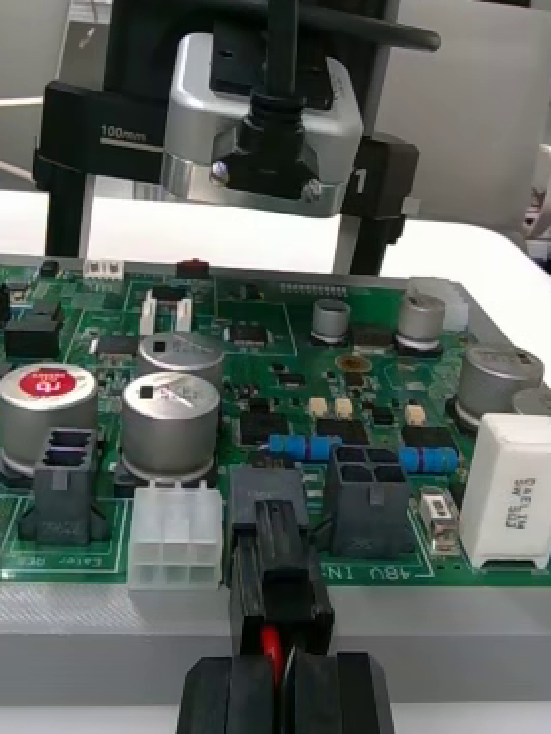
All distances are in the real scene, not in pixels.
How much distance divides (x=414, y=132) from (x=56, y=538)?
168.4cm

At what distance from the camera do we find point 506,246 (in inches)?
33.83

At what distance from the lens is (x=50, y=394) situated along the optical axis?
0.153 meters

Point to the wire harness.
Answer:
[272,628]

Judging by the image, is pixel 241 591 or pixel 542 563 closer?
pixel 241 591

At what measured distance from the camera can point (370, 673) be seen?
0.321 ft

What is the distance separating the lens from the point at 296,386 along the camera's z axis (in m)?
0.195

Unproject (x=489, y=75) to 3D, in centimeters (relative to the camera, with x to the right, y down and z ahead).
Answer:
(47.6, -65.0, 167.0)

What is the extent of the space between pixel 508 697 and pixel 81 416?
0.303 feet

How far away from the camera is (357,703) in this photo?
0.094 metres

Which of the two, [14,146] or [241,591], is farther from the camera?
[14,146]

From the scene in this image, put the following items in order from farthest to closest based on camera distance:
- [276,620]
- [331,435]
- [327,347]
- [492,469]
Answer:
[327,347] > [331,435] > [492,469] > [276,620]

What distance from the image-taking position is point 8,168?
1593 millimetres

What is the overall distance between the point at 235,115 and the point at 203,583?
0.280ft

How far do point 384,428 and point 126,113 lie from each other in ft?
0.384

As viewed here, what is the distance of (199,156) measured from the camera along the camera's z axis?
15.2 cm

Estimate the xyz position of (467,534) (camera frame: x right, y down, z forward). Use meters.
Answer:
(0.035, 0.030, 0.139)

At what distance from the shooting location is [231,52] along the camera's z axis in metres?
0.162

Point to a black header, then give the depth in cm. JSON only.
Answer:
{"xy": [260, 502], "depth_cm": 12.9}
